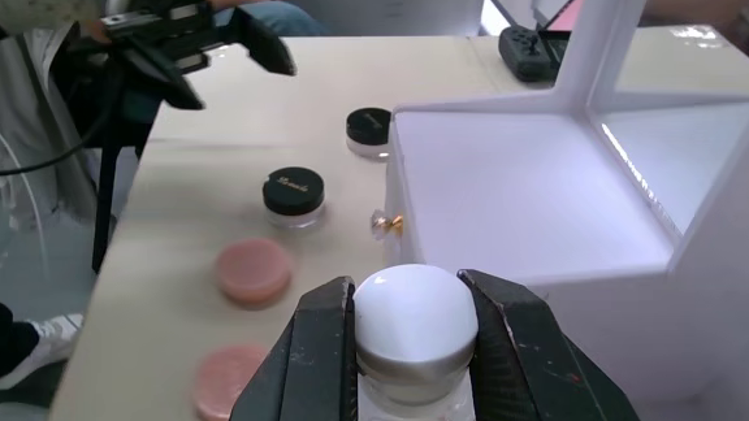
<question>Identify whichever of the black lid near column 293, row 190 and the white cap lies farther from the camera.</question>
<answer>black lid</answer>
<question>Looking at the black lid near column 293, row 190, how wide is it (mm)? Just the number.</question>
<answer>49</answer>
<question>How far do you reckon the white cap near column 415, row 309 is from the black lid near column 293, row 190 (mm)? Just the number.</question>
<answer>352</answer>
